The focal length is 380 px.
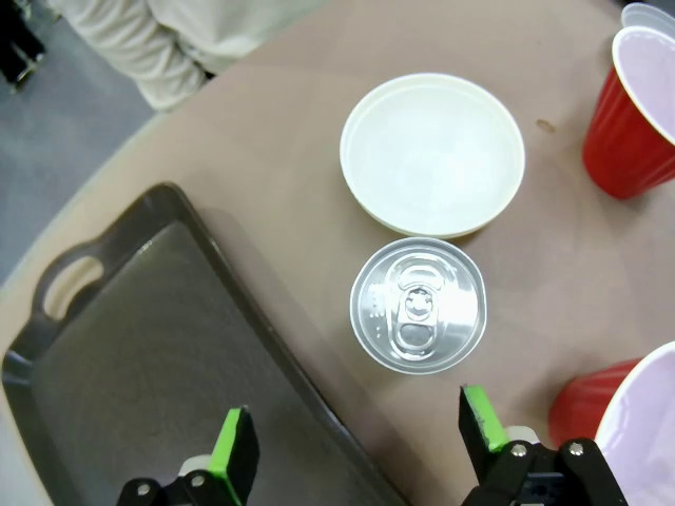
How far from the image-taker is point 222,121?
305mm

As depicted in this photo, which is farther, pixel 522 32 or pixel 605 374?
pixel 522 32

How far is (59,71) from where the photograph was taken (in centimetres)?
153.7

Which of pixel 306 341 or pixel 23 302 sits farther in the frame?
pixel 23 302

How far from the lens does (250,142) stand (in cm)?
29.4

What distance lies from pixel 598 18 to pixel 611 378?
361 millimetres

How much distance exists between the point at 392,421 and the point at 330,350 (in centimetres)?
6.2

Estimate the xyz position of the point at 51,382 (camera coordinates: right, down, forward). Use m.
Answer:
(-0.270, 0.116, 0.276)

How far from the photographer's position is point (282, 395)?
24.1 cm

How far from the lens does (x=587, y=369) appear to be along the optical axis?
213 millimetres

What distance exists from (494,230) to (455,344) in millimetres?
144

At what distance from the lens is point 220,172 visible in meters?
0.29

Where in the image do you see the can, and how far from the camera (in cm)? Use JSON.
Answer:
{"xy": [419, 305], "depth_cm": 13.3}

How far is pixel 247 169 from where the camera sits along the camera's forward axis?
0.29 metres

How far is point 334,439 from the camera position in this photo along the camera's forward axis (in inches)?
8.93

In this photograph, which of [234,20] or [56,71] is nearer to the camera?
[234,20]

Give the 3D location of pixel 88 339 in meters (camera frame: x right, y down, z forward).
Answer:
(-0.215, 0.070, 0.278)
